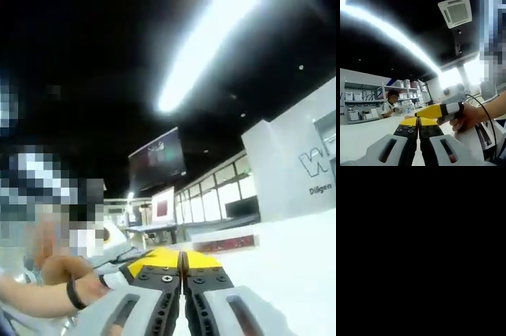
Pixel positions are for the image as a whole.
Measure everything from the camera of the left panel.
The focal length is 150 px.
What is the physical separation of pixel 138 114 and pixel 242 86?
72.53 inches

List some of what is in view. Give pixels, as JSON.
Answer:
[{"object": "dark band", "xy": [70, 294]}]

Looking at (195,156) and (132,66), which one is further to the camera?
(195,156)

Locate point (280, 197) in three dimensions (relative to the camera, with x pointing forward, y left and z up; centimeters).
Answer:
(199.7, -195.3, -49.0)

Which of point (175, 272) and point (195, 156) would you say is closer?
point (175, 272)

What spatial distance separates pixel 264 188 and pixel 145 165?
2346 millimetres

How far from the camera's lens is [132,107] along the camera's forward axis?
2.258m

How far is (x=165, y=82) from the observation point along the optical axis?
193.0cm

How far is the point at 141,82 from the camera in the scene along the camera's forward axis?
188.2cm

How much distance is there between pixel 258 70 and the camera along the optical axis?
1652 millimetres

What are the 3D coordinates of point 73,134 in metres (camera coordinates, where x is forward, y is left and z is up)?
(2.449, 1.897, 0.703)

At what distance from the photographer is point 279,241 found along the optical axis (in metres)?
0.347

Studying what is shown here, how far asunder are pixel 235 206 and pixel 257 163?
1322 millimetres

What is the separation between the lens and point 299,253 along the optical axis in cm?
19.3

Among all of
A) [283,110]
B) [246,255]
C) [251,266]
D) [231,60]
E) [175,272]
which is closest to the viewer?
[175,272]

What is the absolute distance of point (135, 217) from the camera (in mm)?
5012

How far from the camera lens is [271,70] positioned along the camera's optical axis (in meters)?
1.589

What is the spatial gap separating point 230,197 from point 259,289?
4000 mm
